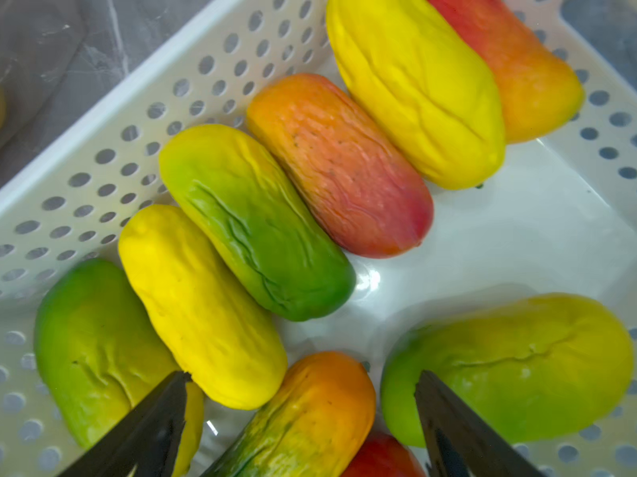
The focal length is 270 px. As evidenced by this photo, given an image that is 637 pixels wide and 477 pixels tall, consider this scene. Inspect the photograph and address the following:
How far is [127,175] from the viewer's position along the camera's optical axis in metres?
0.130

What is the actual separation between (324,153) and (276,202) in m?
0.033

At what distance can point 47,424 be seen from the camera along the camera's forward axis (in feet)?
0.407

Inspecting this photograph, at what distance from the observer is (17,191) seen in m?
0.100

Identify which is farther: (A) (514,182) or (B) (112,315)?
(A) (514,182)

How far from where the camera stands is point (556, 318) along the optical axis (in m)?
0.129

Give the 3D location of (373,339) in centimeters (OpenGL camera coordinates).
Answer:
(3.4, -5.9, -17.3)

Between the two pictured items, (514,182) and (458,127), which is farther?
(514,182)

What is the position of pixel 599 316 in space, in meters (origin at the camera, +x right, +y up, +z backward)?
(0.126, -0.033, -0.129)

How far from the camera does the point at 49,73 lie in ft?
0.602

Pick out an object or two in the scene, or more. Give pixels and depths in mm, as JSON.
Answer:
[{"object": "orange-green mango", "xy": [312, 408], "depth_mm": 128}, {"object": "white perforated basket", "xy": [51, 215], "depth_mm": 114}]

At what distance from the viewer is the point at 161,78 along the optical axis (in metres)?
0.110

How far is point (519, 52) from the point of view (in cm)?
14.0

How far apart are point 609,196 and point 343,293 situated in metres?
0.179

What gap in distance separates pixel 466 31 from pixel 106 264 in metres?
0.228

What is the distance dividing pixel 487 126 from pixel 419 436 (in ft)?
0.469

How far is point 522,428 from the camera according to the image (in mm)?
126

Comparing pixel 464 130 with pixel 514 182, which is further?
pixel 514 182
